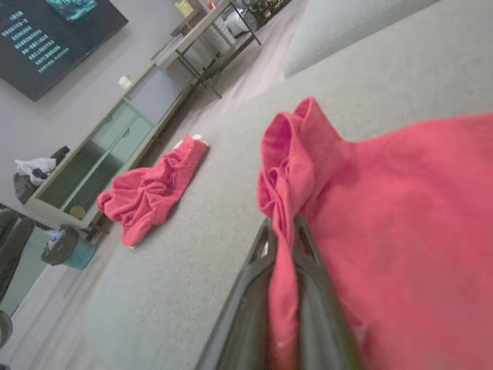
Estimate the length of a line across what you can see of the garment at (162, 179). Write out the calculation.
Physical span: about 18.3 cm
Edge pixels: (114, 220), (205, 144)
Span in pixels = sqrt((205 - 114)^2 + (220 - 144)^2) = 119 px
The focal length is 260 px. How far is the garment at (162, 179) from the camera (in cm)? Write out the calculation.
Depth = focal length * physical span / span in pixels = 260 * 18.3 / 119 = 40.0 cm
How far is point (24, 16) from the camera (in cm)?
177.2
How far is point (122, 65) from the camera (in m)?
2.388
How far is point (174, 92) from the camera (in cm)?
242.1
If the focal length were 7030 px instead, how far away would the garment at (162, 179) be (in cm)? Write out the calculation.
Depth = focal length * physical span / span in pixels = 7030 * 18.3 / 119 = 1081.1 cm
